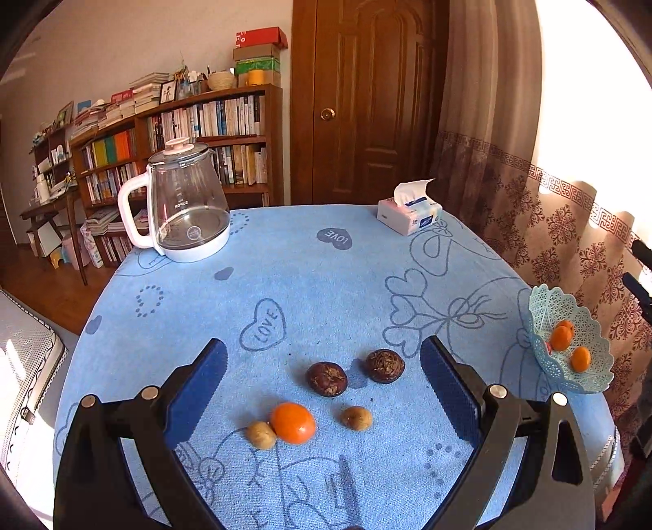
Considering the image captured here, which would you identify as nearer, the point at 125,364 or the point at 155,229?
the point at 125,364

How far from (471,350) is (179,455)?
0.353 meters

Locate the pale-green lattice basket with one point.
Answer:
(593, 377)

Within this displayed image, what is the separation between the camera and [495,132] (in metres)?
0.730

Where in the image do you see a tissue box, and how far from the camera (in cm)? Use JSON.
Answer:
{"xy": [409, 211], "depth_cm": 47.1}

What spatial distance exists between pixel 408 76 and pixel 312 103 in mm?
547

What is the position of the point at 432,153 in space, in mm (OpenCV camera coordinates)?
(617, -653, 1226)

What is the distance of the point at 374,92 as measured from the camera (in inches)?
41.98

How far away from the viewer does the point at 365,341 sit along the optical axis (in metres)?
0.290

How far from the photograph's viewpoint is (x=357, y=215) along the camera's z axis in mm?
543

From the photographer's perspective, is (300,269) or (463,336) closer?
(463,336)

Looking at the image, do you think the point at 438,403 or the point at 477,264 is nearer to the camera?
the point at 438,403

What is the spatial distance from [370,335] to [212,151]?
1258mm

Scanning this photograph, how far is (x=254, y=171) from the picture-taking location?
1177mm

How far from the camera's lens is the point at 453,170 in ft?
3.060

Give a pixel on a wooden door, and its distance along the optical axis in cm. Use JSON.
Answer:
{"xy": [366, 98], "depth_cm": 109.3}

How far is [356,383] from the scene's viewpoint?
0.245 metres

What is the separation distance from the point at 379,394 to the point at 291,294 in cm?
17.8

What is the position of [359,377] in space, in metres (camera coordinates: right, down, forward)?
(0.039, 0.117, 0.251)

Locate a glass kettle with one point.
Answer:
(185, 211)

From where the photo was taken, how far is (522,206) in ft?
2.243
